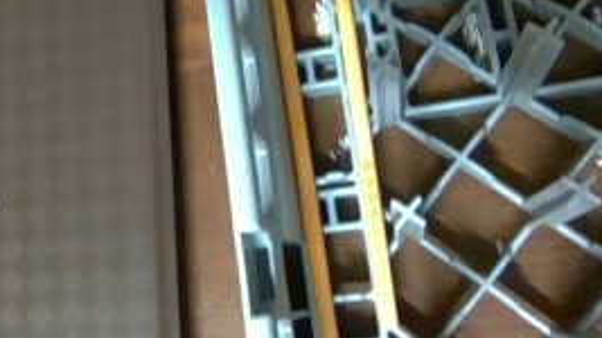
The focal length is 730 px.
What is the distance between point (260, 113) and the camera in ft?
0.969

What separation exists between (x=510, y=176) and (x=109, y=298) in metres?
0.195

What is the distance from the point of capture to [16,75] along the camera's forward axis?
1.266 ft

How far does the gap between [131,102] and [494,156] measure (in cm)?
17.4

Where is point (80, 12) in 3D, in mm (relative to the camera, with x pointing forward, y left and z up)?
(387, 121, 87)

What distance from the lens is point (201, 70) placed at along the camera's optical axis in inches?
14.66

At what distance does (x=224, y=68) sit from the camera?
270 millimetres

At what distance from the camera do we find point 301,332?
314 millimetres

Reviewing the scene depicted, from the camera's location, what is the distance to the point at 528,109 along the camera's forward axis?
1.125ft

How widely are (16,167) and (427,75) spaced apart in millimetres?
214

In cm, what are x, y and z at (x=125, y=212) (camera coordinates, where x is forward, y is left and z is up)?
(36.6, 9.0, -2.3)

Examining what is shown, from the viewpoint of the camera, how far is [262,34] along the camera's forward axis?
322mm

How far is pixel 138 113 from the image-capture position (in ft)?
1.224

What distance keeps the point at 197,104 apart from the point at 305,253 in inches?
3.76

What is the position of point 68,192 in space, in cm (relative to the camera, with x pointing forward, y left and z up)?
(37.1, 12.2, -1.3)

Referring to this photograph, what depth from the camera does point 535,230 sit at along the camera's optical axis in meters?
0.342

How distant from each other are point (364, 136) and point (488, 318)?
9.2cm

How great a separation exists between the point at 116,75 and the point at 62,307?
0.125 metres
